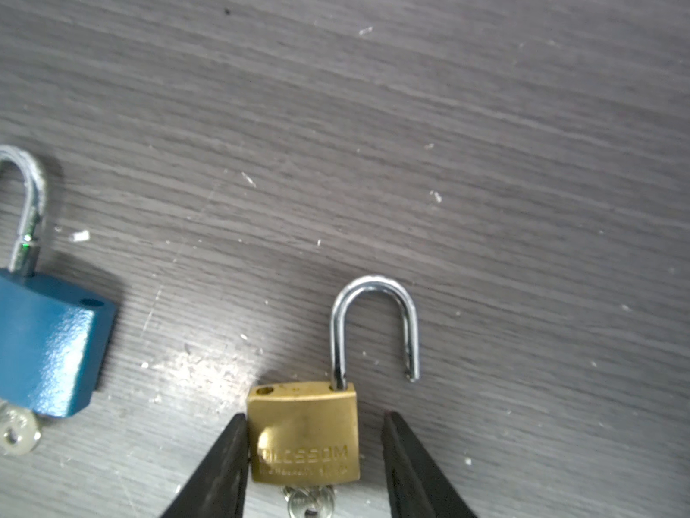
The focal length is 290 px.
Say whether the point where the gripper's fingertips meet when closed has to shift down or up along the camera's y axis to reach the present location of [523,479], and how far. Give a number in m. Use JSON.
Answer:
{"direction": "down", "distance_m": 0.018}

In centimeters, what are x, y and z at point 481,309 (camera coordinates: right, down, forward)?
(4.4, 1.6, 9.9)

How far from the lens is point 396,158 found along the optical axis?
3.75 inches

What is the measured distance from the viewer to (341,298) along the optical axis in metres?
0.10

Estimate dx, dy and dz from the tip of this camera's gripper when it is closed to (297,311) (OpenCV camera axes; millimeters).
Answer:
(-6, -35, 3)

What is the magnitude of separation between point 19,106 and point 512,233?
0.17 meters

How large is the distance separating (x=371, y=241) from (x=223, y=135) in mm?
59

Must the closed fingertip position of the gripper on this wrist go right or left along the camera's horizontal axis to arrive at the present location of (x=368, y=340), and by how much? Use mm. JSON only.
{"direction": "right", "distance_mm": 18}

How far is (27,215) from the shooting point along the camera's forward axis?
83 mm

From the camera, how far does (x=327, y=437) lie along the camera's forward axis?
86 mm

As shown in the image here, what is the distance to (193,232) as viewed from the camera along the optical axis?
93 mm

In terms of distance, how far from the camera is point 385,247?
0.317 feet

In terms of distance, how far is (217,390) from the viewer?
0.10 meters

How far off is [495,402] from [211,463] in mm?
88

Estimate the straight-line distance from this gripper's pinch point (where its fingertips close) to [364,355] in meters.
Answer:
0.03

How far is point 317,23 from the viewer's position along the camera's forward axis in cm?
9.2

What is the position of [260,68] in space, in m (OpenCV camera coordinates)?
(-0.027, -0.057, 0.092)

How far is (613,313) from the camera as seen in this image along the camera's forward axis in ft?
0.33

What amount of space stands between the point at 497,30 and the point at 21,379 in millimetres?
178

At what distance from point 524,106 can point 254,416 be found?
0.400ft

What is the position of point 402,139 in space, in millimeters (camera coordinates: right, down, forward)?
(18, -36, 95)
